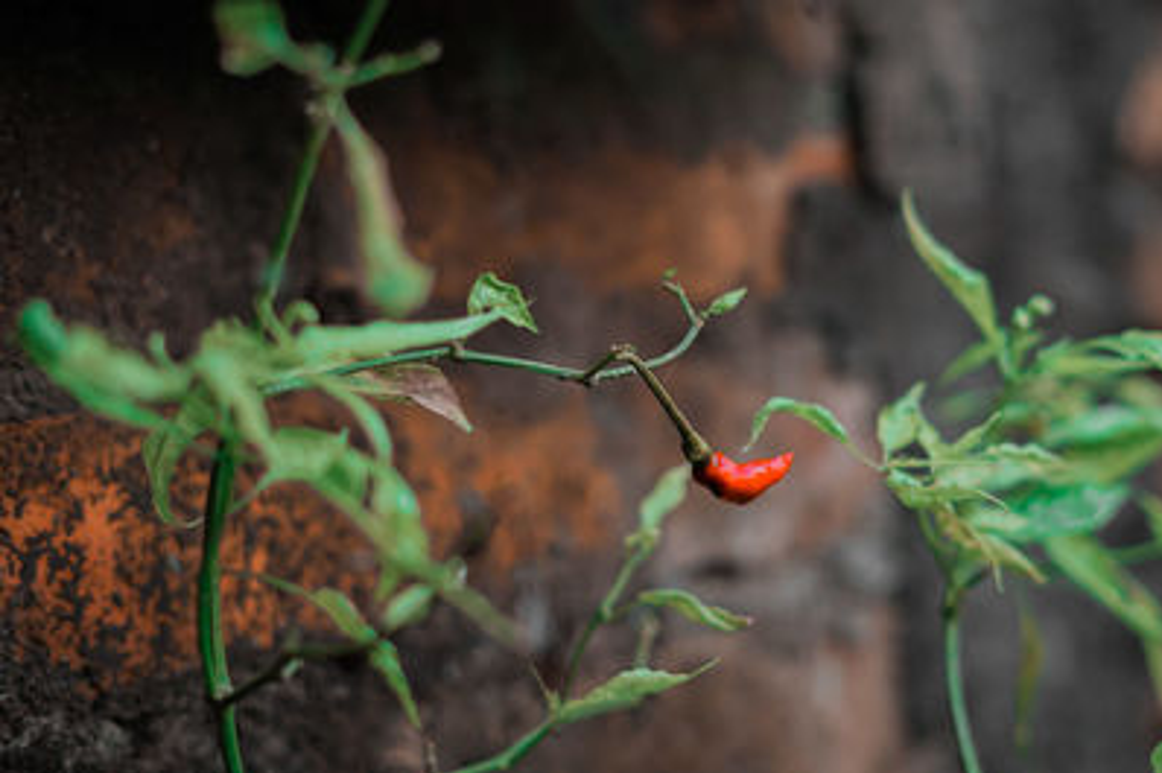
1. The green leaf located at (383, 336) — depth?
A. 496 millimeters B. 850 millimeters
A.
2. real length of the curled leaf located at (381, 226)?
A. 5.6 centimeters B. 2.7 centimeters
A.
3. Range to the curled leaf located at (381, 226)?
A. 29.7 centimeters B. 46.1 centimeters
B.
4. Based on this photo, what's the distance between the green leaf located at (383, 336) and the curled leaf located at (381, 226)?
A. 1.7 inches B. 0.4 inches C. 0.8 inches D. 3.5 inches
A.
